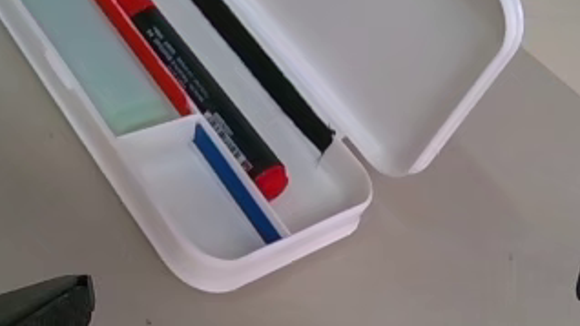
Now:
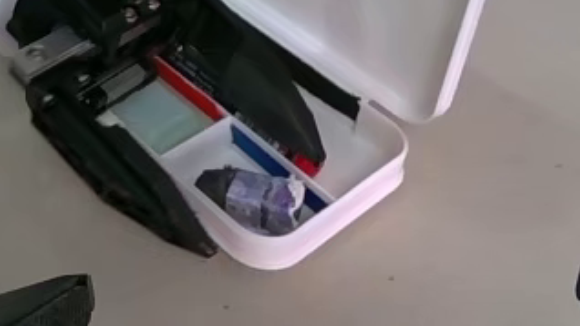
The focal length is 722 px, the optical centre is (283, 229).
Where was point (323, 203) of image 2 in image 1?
[276, 233]
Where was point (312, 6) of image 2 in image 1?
[311, 24]
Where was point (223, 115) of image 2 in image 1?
[191, 111]
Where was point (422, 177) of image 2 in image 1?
[376, 230]
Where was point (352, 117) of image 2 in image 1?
[321, 149]
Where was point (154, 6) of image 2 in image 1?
moved
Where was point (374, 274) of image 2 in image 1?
[310, 321]
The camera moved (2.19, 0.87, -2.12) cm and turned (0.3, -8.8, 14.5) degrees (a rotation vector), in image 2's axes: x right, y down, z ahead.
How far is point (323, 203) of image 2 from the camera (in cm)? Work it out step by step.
Same point in image 1: (276, 233)
Lens distortion: small
With the camera's turn undone = (276, 233) rotated by (-0.3, 8.8, -14.5) degrees = (388, 224)
Parallax in x = 388 - 323 = 65 px
Pixels from centre = 388 - 283 = 105 px
Depth = (focal length * move right - pixels from centre * move ahead) / parallax = (722 * 2.19 - 105 * (-2.12)) / 65 = (1581.18 - (-222.6)) / 65 = 1803.78 / 65 = 27.8 cm
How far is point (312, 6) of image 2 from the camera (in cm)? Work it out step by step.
Same point in image 1: (311, 24)
Lens distortion: small
With the camera's turn undone = (311, 24) rotated by (-0.3, 8.8, -14.5) degrees = (369, 11)
Parallax in x = 369 - 312 = 57 px
Pixels from centre = 369 - 283 = 86 px
Depth = (focal length * move right - pixels from centre * move ahead) / parallax = (722 * 2.19 - 86 * (-2.12)) / 57 = (1581.18 - (-182.32)) / 57 = 1763.5 / 57 = 30.9 cm
